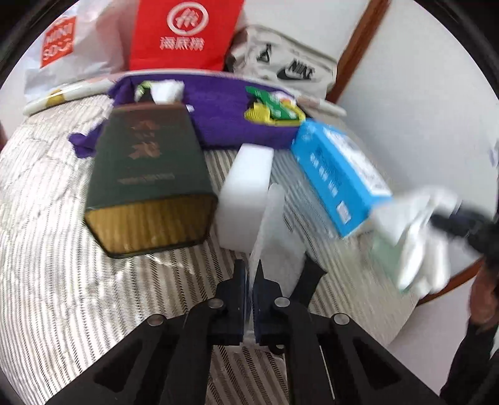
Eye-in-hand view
What does the white foam block at x=243, y=193 measure across? (Unit: m) Roughly is fine. Use a full sentence.
The white foam block at x=243, y=193 has a width of 0.03 metres.
For the white foam block at x=243, y=193 and the purple cloth at x=219, y=100, whose distance to the camera is larger? Use a full sentence.
For the white foam block at x=243, y=193 versus the purple cloth at x=219, y=100, the deeper object is the purple cloth.
